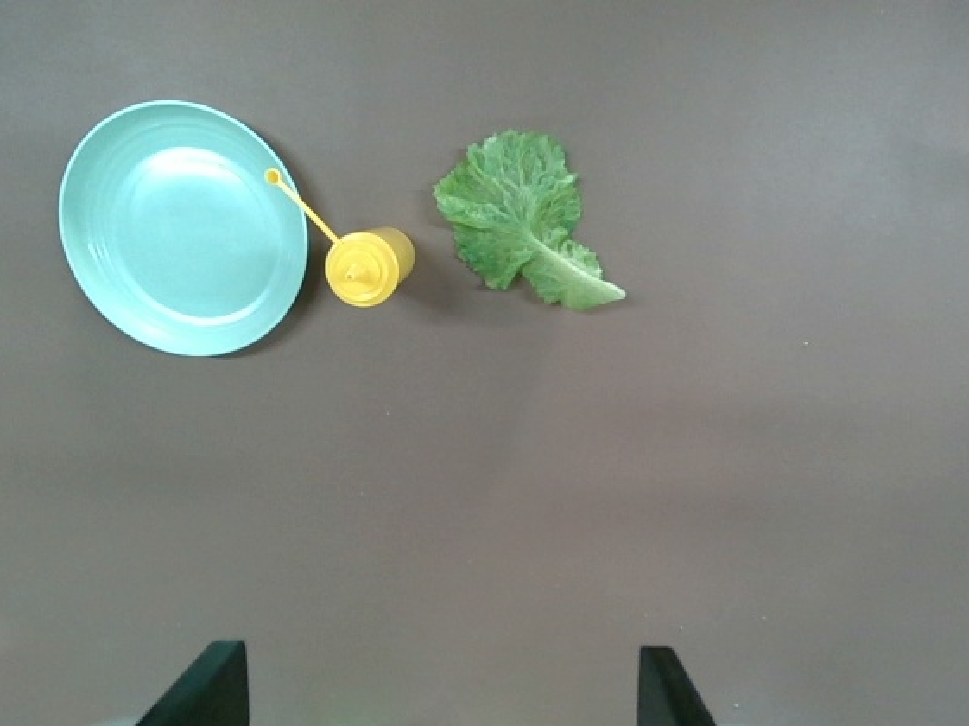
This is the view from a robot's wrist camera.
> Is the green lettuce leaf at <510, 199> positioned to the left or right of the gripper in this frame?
right
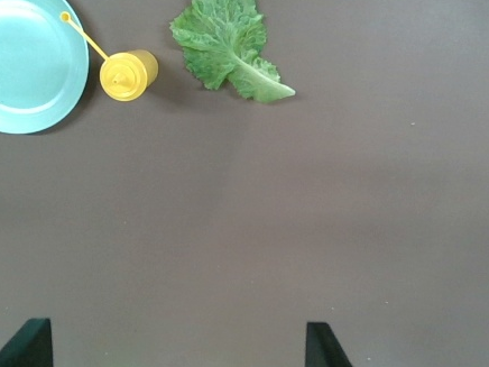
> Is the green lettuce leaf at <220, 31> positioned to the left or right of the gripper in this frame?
right
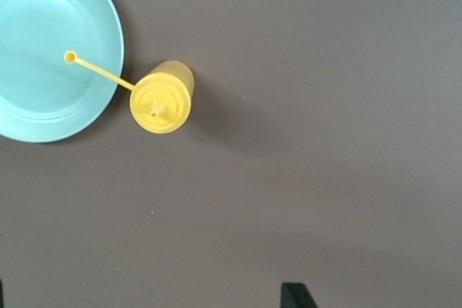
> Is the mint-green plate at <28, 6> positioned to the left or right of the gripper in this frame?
left
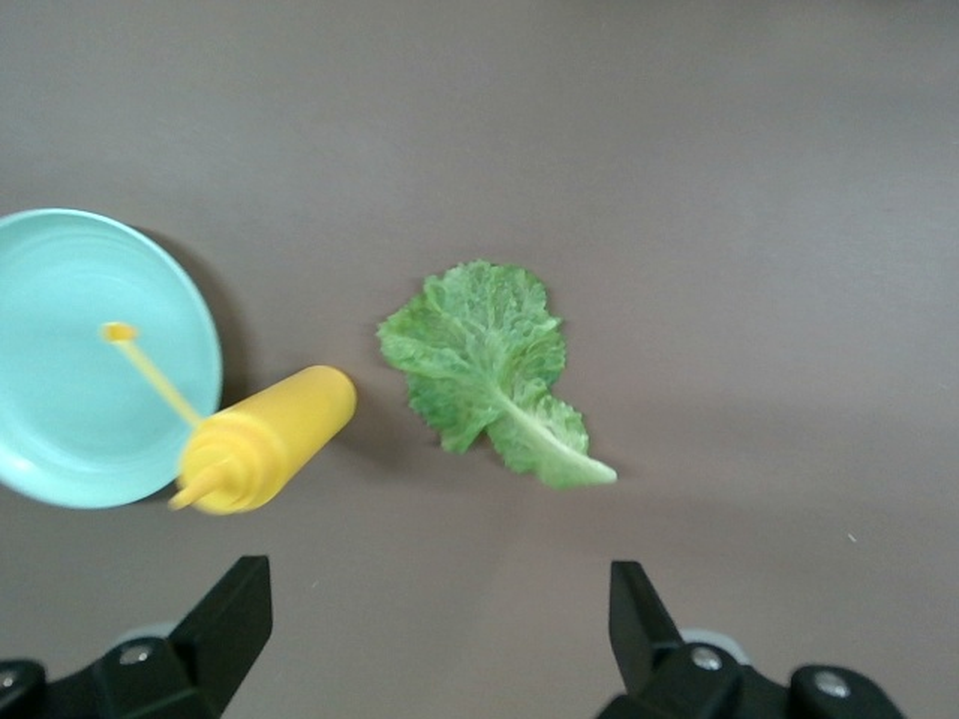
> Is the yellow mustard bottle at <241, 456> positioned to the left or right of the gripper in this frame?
left
